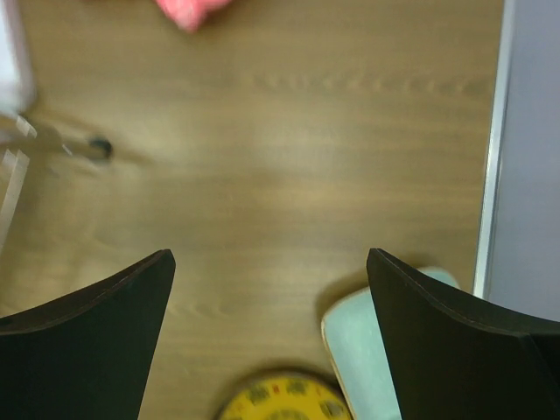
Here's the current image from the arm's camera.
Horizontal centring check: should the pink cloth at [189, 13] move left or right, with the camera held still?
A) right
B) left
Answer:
A) right
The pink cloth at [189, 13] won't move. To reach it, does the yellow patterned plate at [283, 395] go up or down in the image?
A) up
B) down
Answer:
A) up
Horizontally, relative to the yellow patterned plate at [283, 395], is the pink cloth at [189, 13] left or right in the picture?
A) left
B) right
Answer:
A) left
